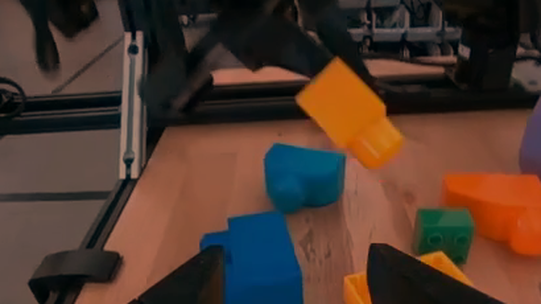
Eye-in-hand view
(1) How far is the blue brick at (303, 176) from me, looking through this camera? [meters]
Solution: 0.327 m
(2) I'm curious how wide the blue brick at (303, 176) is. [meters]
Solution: 0.063 m
